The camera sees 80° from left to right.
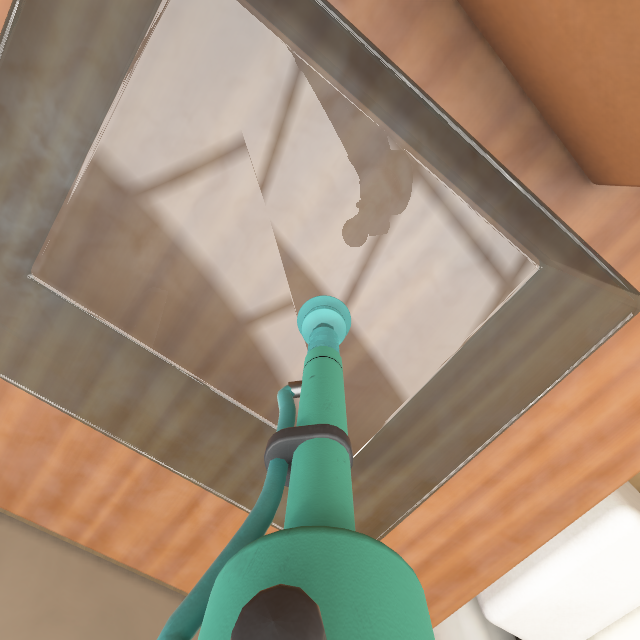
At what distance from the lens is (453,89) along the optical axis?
31.2 centimetres

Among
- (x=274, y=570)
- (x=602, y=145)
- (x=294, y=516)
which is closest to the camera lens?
(x=274, y=570)

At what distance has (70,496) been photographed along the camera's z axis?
47.4cm

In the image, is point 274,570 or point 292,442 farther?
point 292,442

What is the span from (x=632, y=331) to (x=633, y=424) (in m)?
0.12

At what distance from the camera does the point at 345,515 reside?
3.62 inches

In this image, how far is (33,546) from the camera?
140.6 cm

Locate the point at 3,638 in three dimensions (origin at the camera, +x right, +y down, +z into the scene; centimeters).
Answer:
(-97.9, 98.6, 117.9)

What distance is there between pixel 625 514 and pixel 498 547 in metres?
0.65

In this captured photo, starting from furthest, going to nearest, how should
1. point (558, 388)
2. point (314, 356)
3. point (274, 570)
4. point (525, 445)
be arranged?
point (525, 445) → point (558, 388) → point (314, 356) → point (274, 570)

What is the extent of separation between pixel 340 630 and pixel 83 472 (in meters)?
0.52

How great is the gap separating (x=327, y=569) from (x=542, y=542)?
576mm

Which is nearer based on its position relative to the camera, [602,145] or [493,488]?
[602,145]

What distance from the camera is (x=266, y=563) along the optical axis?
0.07 m

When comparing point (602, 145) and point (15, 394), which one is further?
point (15, 394)

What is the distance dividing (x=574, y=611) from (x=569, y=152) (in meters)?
1.22

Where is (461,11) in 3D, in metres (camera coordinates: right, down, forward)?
(0.109, -0.237, 0.293)

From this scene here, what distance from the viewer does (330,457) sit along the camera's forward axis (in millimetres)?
108

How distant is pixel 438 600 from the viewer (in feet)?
1.76

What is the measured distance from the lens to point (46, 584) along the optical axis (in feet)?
4.41

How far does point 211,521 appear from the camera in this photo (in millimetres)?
487

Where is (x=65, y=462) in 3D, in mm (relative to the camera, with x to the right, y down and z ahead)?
(-304, 170, 455)

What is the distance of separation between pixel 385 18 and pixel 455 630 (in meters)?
1.67
